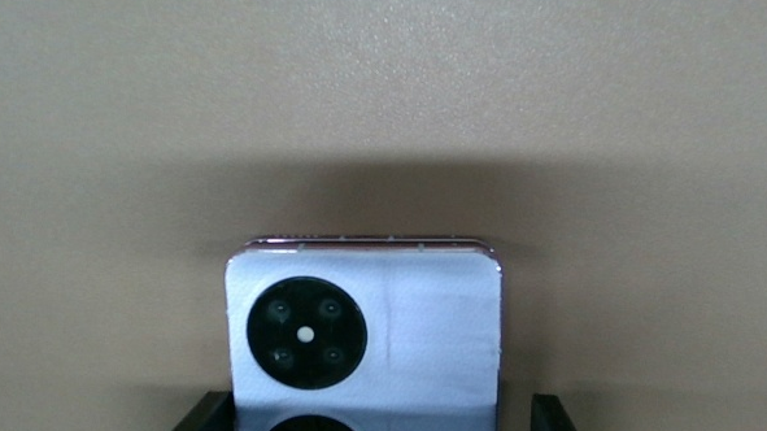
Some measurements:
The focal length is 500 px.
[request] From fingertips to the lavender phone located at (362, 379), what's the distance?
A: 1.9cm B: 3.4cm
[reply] B
